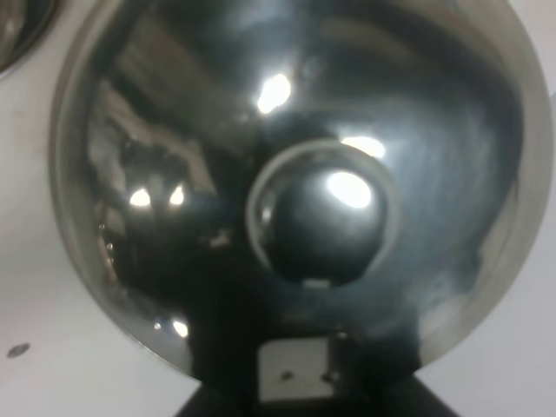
nearer the camera, the spot at pixel (40,128) or the spot at pixel (99,378) ... The spot at pixel (40,128)
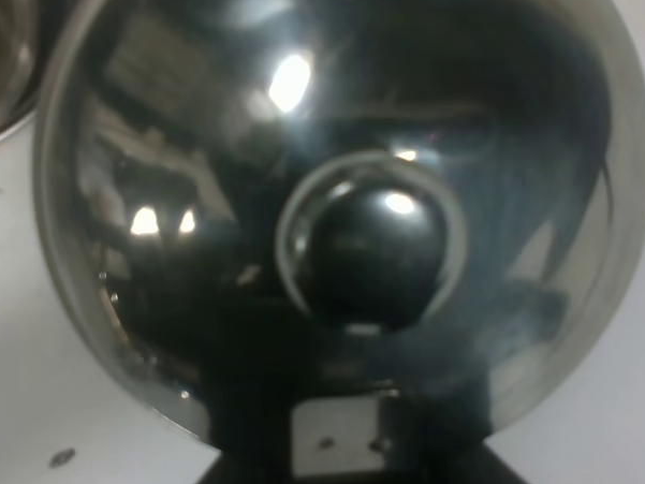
nearer the camera, the spot at pixel (83,385) or the spot at pixel (116,463) ... The spot at pixel (83,385)
